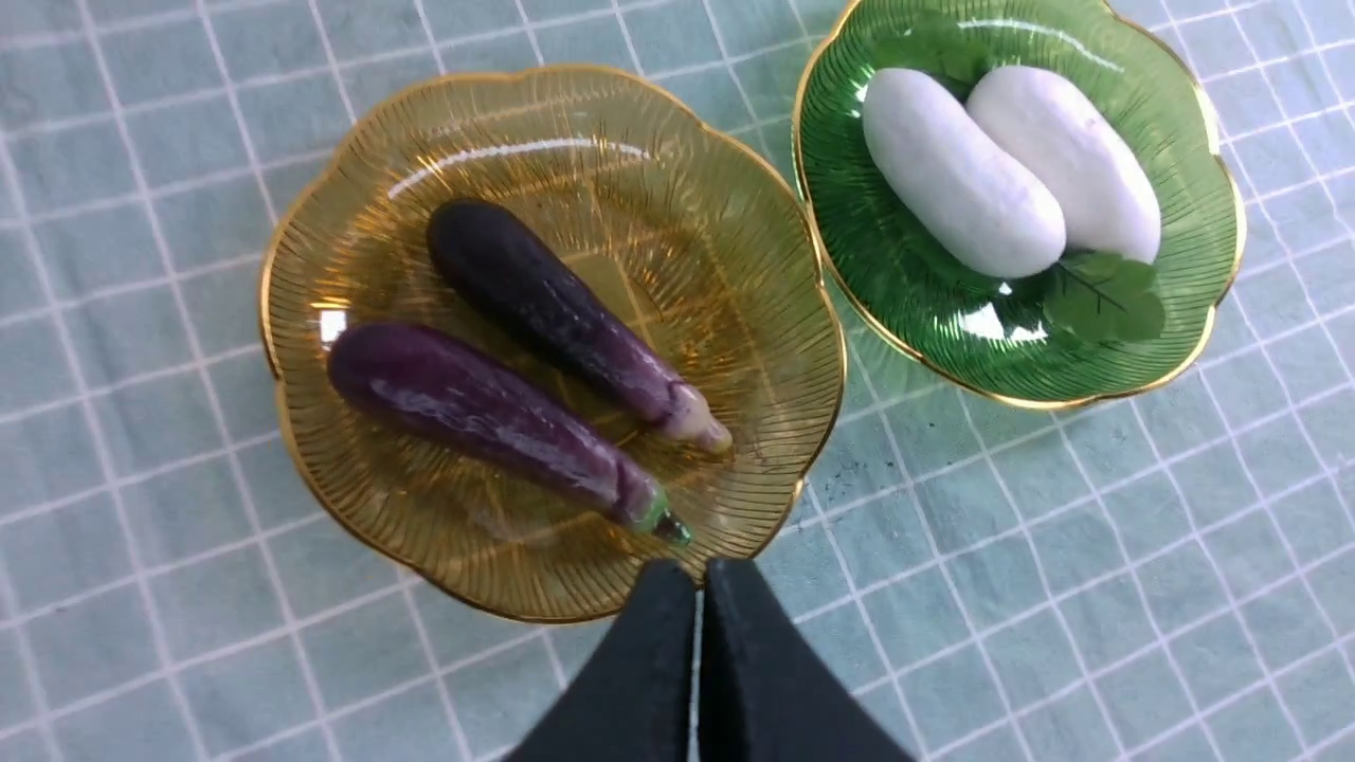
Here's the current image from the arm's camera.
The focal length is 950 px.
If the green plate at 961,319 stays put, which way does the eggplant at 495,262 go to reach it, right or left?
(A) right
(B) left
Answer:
A
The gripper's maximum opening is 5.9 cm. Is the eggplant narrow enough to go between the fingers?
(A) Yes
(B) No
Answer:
A
